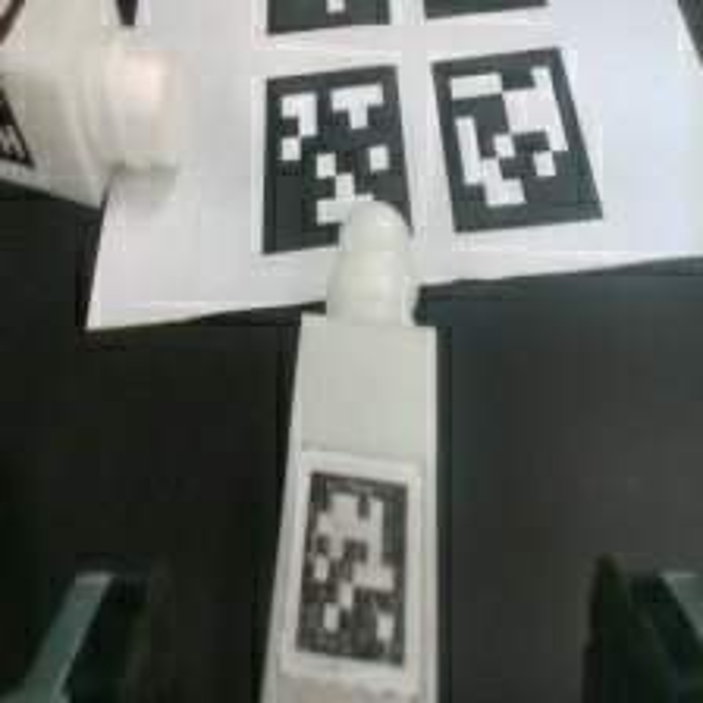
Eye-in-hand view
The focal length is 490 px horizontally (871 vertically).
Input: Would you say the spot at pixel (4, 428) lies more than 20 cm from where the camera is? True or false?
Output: False
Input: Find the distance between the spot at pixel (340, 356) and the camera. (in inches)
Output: About 4.2 in
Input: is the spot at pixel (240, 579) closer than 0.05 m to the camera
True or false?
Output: False
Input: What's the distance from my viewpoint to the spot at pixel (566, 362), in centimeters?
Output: About 14.0 cm
